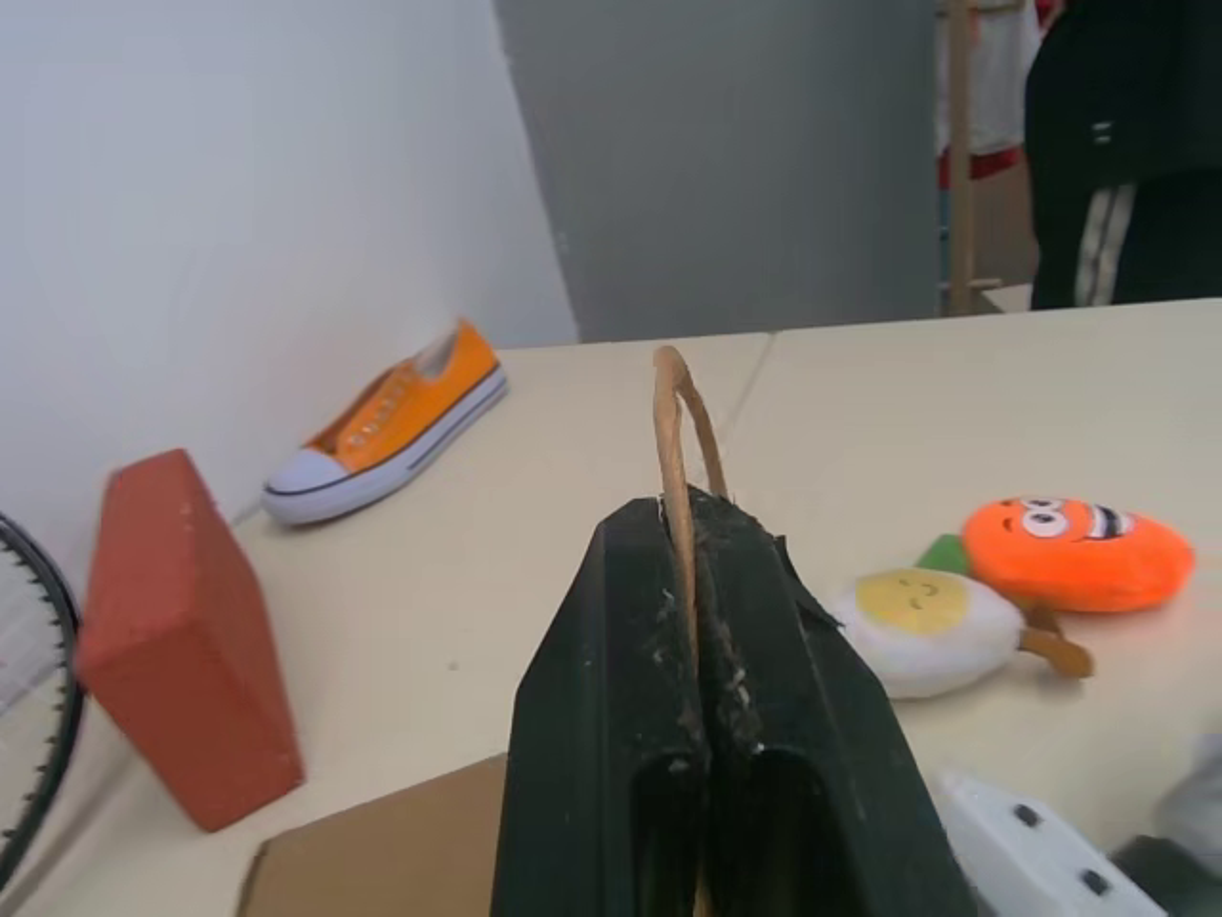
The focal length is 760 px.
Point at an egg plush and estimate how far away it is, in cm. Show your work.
Position in the image: (930, 631)
Endpoints: (954, 573), (968, 683)
Apparent size = √((968 − 954)² + (683 − 573)²) = 111 px
Real size ≈ 4.7 cm
Depth = focal length × real size / apparent size = 760 × 4.7 / 111 = 32.2 cm
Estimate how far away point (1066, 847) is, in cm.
18.2
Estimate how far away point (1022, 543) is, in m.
0.34
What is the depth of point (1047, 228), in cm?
86.0
